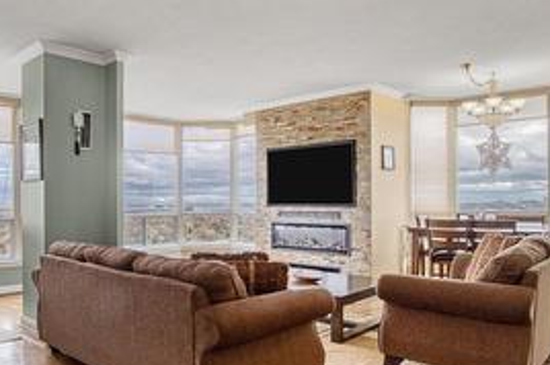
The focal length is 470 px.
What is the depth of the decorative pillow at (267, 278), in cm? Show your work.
Opposite edges: (252, 278), (289, 278)
Real span: about 23.1 cm
Span in pixels = 289 - 252 = 37 px
Depth = focal length * real span / span in pixels = 470 * 23.1 / 37 = 293.4 cm
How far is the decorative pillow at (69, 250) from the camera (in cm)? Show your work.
Opposite edges: (50, 245), (84, 252)
Real span: about 28.4 cm
Span in pixels = sqrt((84 - 50)^2 + (252 - 245)^2) = 35 px
Depth = focal length * real span / span in pixels = 470 * 28.4 / 35 = 381.4 cm
